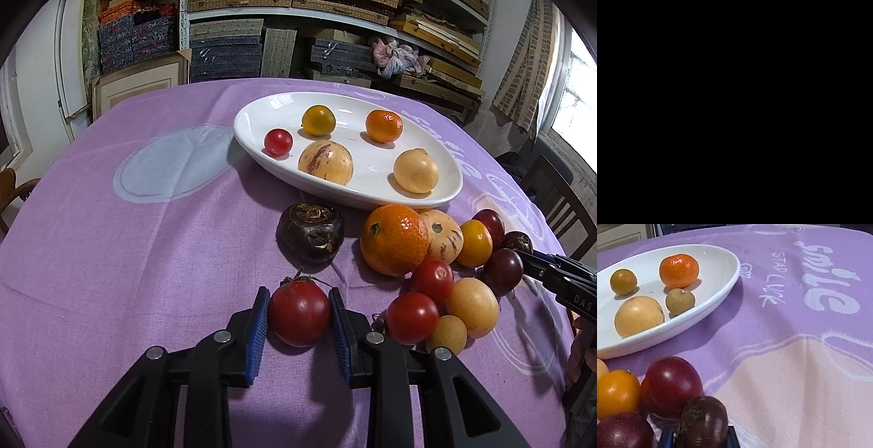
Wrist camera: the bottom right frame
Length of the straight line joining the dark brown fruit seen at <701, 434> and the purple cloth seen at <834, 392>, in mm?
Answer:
100
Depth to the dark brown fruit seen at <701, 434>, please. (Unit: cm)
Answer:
10.1
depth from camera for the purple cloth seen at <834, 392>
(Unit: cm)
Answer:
15.1
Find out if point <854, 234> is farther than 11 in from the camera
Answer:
yes
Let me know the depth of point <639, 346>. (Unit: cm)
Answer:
17.8
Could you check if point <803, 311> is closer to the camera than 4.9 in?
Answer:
no
